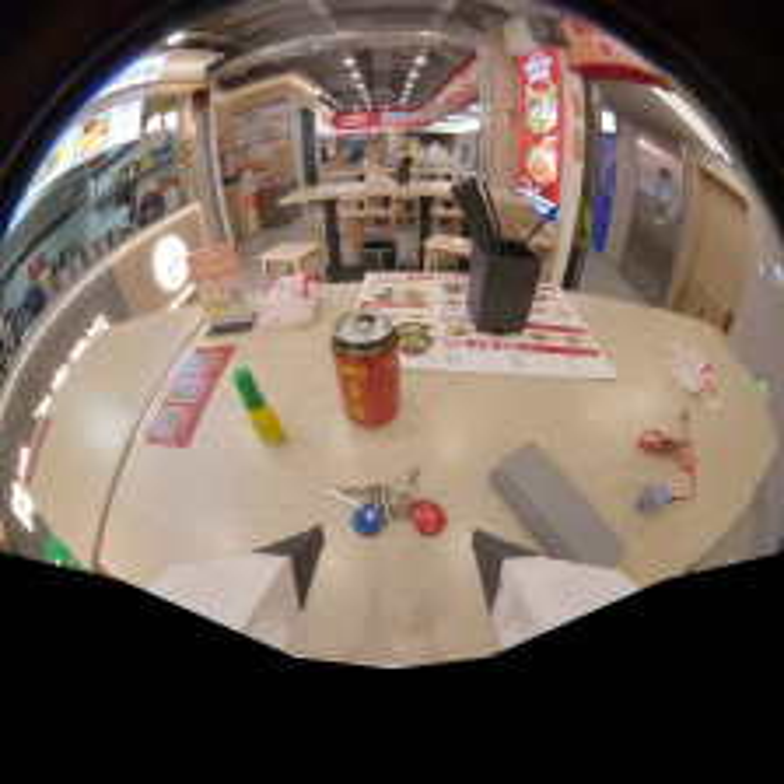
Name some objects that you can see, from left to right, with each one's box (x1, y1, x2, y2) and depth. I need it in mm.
tabletop menu sign: [136, 346, 234, 448]; 354 mm
tabletop menu sign: [186, 245, 256, 329]; 411 mm
yellow glue bottle: [234, 368, 287, 444]; 289 mm
wooden stool: [259, 242, 326, 284]; 1501 mm
tissue packet: [259, 273, 318, 329]; 437 mm
red soda can: [329, 312, 399, 427]; 255 mm
tabletop menu sign: [357, 273, 616, 378]; 466 mm
wooden stool: [424, 234, 472, 273]; 1585 mm

